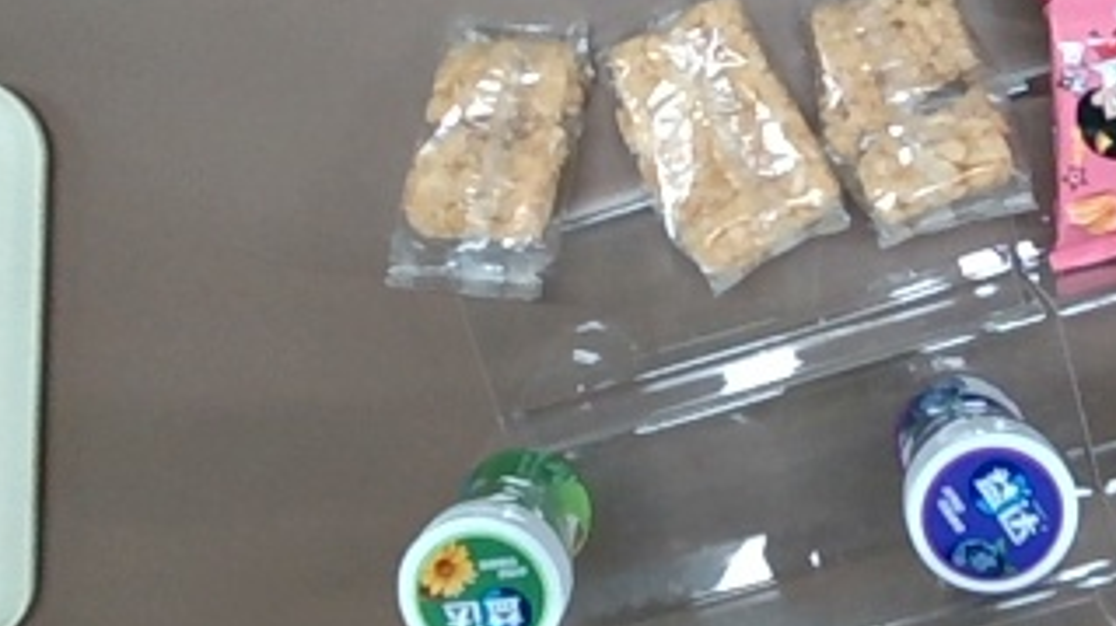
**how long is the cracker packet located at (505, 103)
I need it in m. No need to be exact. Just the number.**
0.12

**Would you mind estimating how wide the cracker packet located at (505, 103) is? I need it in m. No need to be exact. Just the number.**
0.06

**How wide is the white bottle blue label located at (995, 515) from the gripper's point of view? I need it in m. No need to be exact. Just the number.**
0.05

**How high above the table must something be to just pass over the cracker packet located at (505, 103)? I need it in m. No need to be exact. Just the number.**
0.05

